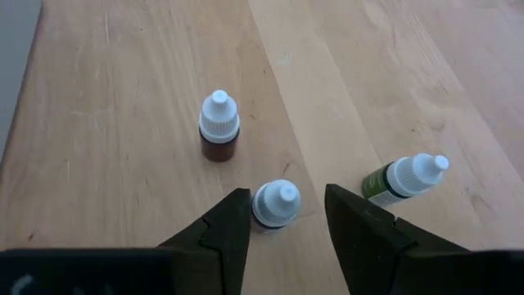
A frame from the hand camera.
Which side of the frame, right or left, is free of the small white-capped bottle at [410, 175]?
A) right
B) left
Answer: B) left
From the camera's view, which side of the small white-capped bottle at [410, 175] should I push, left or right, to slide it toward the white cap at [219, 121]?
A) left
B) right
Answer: B) right
